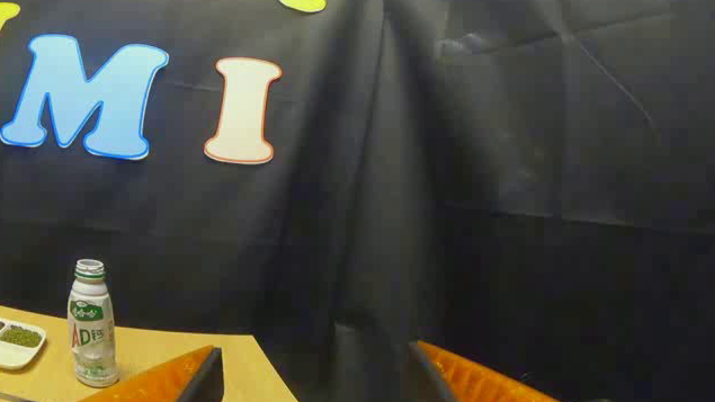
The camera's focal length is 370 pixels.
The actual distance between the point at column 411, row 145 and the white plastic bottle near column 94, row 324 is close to 783 millimetres.
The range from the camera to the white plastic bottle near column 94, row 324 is 345 millimetres.
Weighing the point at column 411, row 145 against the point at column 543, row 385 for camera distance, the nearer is the point at column 543, row 385.
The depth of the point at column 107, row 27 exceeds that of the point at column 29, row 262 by 86 millimetres.
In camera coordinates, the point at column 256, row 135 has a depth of 866 millimetres.
